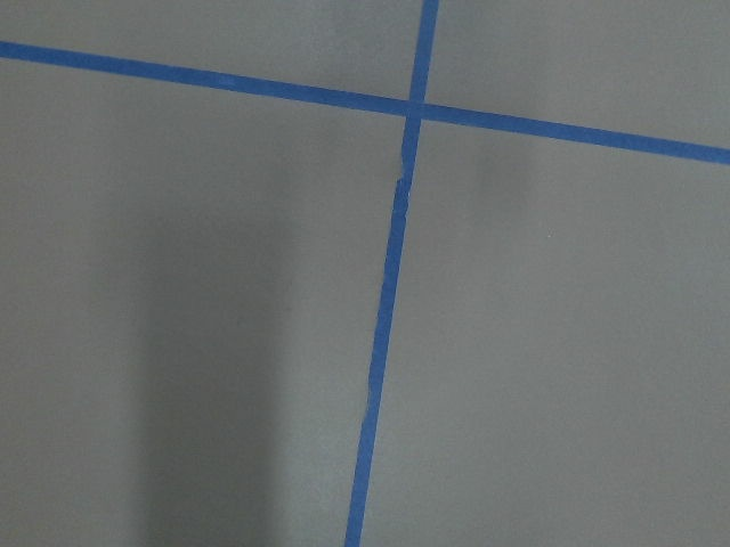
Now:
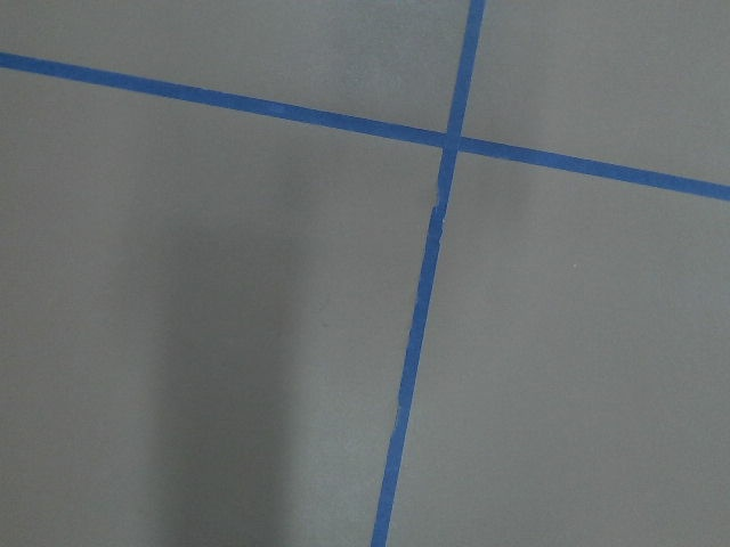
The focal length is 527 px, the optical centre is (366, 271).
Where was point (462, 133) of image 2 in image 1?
[425, 100]
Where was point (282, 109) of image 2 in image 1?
[233, 81]
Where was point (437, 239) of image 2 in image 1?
[403, 214]
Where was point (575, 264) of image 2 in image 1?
[549, 235]
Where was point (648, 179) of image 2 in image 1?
[624, 142]
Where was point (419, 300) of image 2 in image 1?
[386, 278]
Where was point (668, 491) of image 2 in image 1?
[653, 467]
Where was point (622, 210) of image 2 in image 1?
[597, 176]
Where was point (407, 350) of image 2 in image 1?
[376, 331]
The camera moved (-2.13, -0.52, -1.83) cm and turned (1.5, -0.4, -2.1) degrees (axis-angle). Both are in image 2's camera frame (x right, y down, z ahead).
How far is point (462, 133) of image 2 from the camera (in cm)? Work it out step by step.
Same point in image 1: (425, 100)
Lens distortion: small
Corrected for the turn = (425, 100) rotated by (-1.5, 0.4, 2.1) degrees = (434, 117)
Parallax in x = 434 - 462 = -28 px
Pixels from centre = 434 - 366 = 68 px
Depth = (focal length * move right - pixels from centre * move ahead) / parallax = (527 * (-2.13) - 68 * (-1.83)) / (-28) = (-1122.51 - (-124.44)) / (-28) = -998.07 / (-28) = 35.6 cm
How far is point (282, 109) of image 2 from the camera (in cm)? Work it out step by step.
Same point in image 1: (233, 81)
Lens distortion: small
Corrected for the turn = (233, 81) rotated by (-1.5, 0.4, 2.1) degrees = (245, 92)
Parallax in x = 245 - 282 = -37 px
Pixels from centre = 245 - 366 = -121 px
Depth = (focal length * move right - pixels from centre * move ahead) / parallax = (527 * (-2.13) - (-121) * (-1.83)) / (-37) = (-1122.51 - 221.43) / (-37) = -1343.94 / (-37) = 36.3 cm
